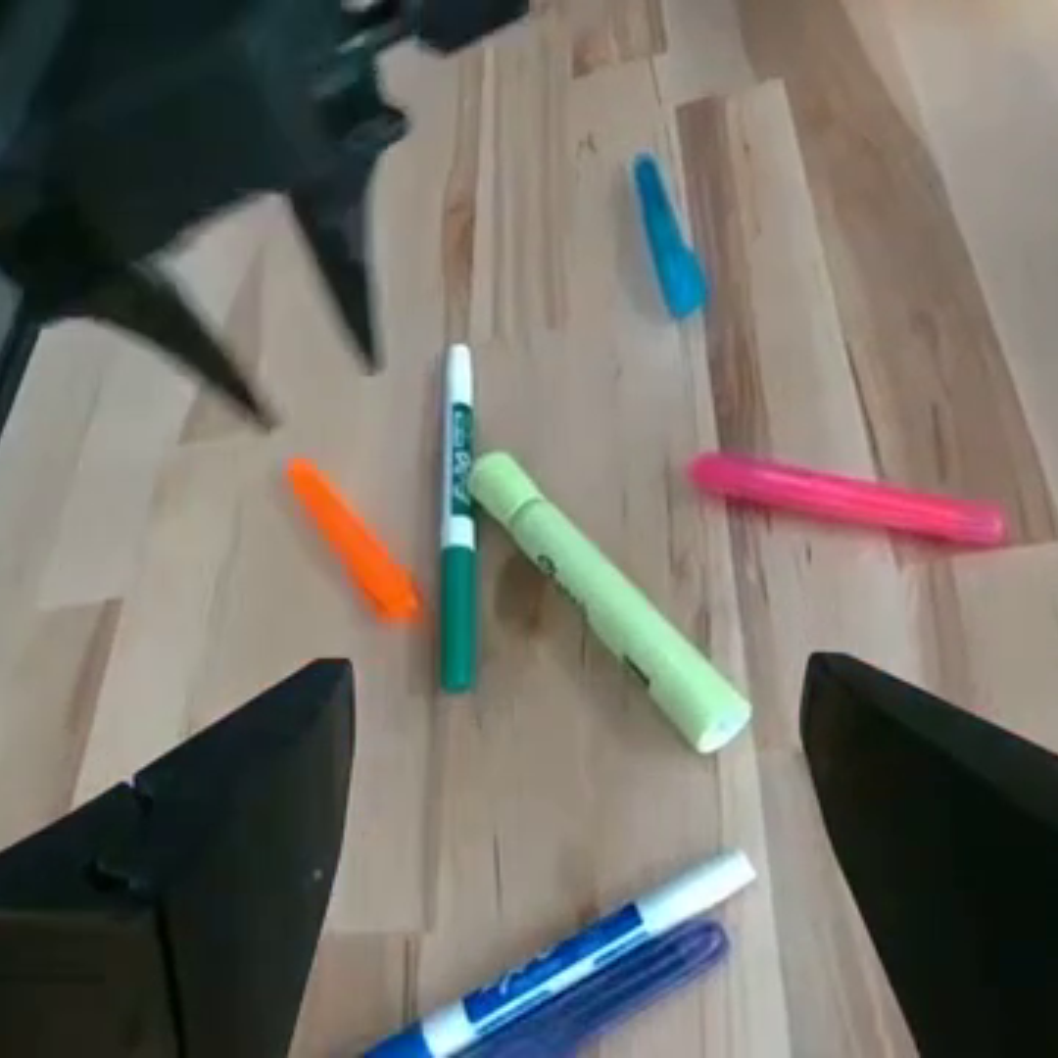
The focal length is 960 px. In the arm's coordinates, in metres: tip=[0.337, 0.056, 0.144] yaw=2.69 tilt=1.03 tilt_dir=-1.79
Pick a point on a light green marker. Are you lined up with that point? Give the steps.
Light green marker: pixel (706, 709)
Going straight down, the gripper lands at: (768, 964)
Offset right in the image ≈ -0.005 m
Offset up in the image ≈ 0.059 m
Image right, in the arm's axes = (cos(yaw), sin(yaw)) = (cos(2.69), sin(2.69)) = (-0.900, 0.436)
Image up, in the arm's axes = (-sin(yaw), cos(yaw)) = (-0.436, -0.900)
Move = offset right × image right + offset up × image up = -0.005 × (-0.900, 0.436) + 0.059 × (-0.436, -0.900) = (-0.021, -0.055) m
Target = tip + move = (0.337, 0.056) + (-0.021, -0.055) = (0.316, 0.001) m
Distance to move = √((-0.021)² + (-0.055)²) = 0.059 m
Lined up (within 0.02 m)? 0.059 ≥ 0.02, so no
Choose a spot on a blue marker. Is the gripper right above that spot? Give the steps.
Blue marker: pixel (674, 260)
Going straight down, the gripper lands at: (768, 964)
Offset right in the image ≈ 0.005 m (measured parallel to the ground, though from here the point appears left of the landing spot)
Offset up in the image ≈ 0.233 m
Image right, in the arm's axes = (cos(yaw), sin(yaw)) = (cos(2.69), sin(2.69)) = (-0.900, 0.436)
Image up, in the arm's axes = (-sin(yaw), cos(yaw)) = (-0.436, -0.900)
Move = offset right × image right + offset up × image up = 0.005 × (-0.900, 0.436) + 0.233 × (-0.436, -0.900) = (-0.106, -0.208) m
Target = tip + move = (0.337, 0.056) + (-0.106, -0.208) = (0.231, -0.152) m
Distance to move = √((-0.106)² + (-0.208)²) = 0.233 m
Lined up (within 0.02 m)? 0.233 ≥ 0.02, so no
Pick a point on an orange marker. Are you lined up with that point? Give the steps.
Orange marker: pixel (386, 586)
Going straight down, the gripper lands at: (768, 964)
Offset right in the image ≈ -0.102 m
Offset up in the image ≈ 0.119 m
Image right, in the arm's axes = (cos(yaw), sin(yaw)) = (cos(2.69), sin(2.69)) = (-0.900, 0.436)
Image up, in the arm's axes = (-sin(yaw), cos(yaw)) = (-0.436, -0.900)
Move = offset right × image right + offset up × image up = -0.102 × (-0.900, 0.436) + 0.119 × (-0.436, -0.900) = (0.040, -0.152) m
Target = tip + move = (0.337, 0.056) + (0.040, -0.152) = (0.377, -0.096) m
Distance to move = √(0.040² + (-0.152)²) = 0.157 m
Lined up (within 0.02 m)? 0.157 ≥ 0.02, so no
